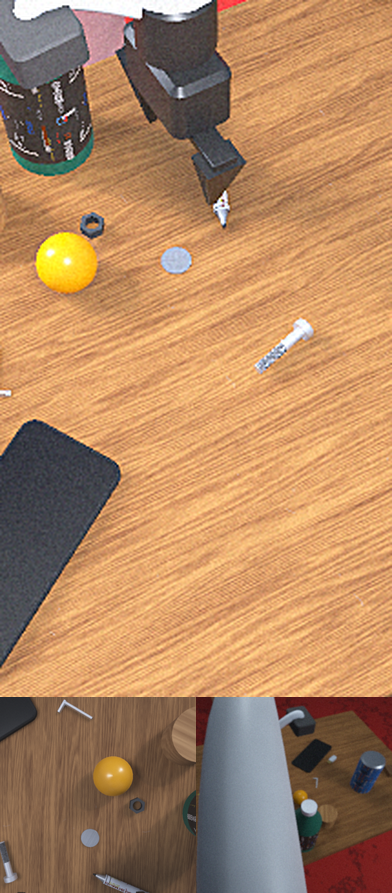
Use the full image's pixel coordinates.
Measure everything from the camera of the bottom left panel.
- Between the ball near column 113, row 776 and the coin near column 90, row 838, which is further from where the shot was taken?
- the coin
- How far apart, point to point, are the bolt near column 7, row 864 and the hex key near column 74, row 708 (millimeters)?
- 199mm
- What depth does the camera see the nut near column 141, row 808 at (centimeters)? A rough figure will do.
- 25cm
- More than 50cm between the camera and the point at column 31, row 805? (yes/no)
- no
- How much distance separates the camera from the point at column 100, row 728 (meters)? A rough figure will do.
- 0.25m
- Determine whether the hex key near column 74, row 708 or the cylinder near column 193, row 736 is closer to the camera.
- the cylinder
